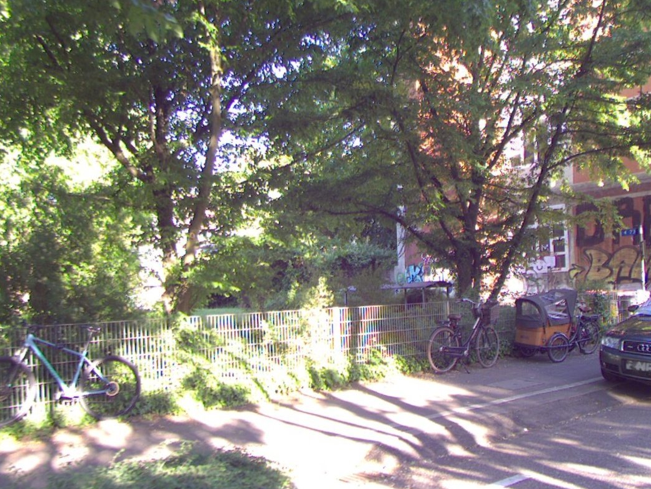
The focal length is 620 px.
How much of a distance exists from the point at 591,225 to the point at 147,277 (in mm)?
15145

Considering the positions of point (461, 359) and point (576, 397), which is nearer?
point (576, 397)

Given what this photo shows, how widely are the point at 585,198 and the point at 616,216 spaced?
2961 millimetres

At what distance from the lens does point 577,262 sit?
1974 centimetres

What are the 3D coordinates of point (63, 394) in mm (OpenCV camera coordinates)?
(-2849, 1569, 6586)

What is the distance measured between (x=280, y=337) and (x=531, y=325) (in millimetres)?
4759

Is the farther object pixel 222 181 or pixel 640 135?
pixel 640 135

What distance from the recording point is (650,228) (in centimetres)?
1805

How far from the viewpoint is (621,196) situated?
53.5ft

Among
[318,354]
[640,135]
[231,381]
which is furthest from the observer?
[640,135]

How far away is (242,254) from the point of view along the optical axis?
420 inches

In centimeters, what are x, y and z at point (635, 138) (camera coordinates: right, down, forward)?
(678, -221, 1392)

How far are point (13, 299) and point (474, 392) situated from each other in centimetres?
629

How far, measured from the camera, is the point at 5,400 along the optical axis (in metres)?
7.27

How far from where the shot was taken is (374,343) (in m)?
11.5

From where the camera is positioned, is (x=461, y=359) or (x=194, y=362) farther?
(x=461, y=359)

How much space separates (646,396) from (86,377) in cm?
730

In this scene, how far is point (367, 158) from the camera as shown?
13.8 m

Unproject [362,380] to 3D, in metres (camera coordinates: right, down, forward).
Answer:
(0.55, 1.98, 9.28)

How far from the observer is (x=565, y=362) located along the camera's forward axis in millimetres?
10802

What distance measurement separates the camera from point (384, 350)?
36.0 feet

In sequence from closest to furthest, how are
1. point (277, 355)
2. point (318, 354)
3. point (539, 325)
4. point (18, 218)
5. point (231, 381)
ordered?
point (18, 218)
point (231, 381)
point (318, 354)
point (277, 355)
point (539, 325)

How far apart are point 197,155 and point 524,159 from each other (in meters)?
10.6
